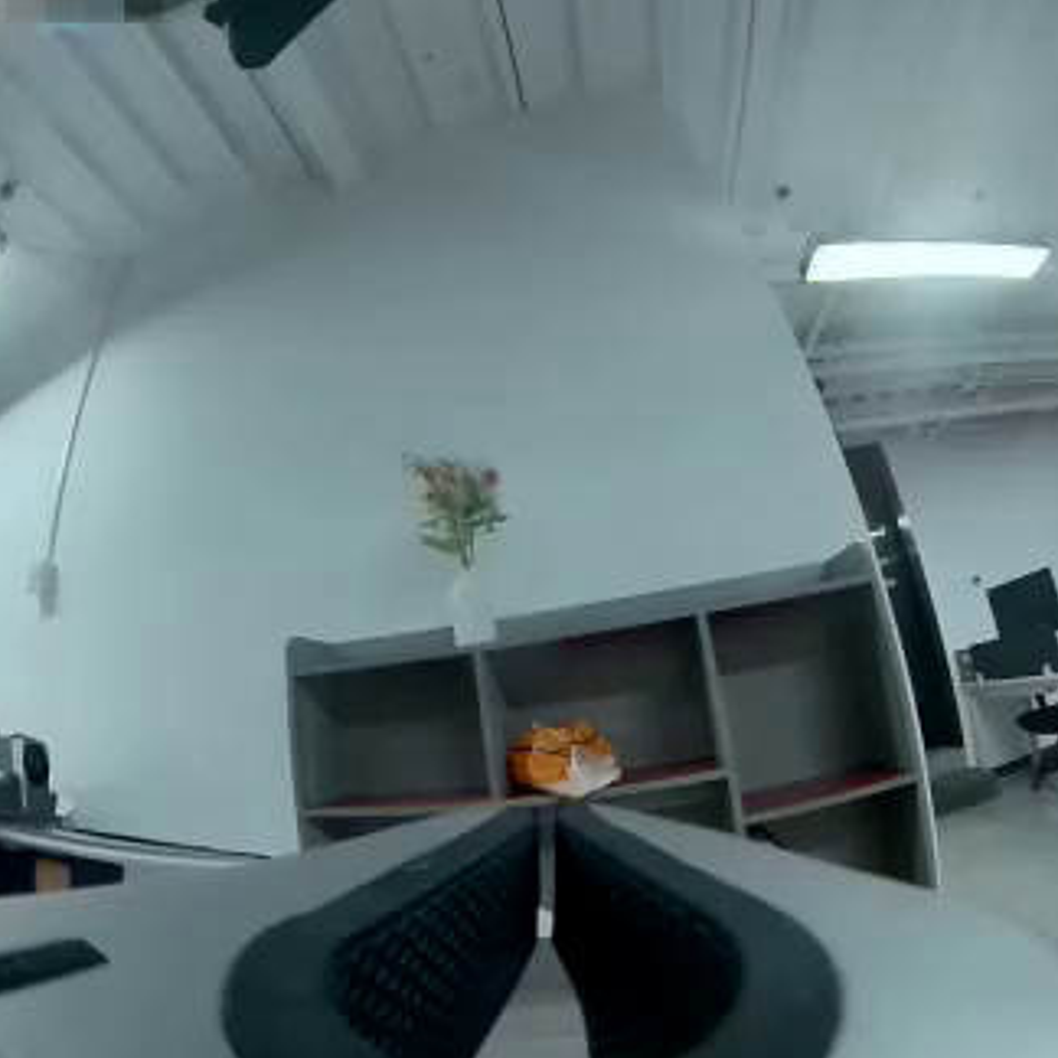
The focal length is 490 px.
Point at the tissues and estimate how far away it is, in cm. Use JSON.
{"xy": [560, 759], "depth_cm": 61.8}
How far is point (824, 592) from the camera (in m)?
0.644
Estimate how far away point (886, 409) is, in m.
3.270
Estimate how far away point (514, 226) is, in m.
1.079
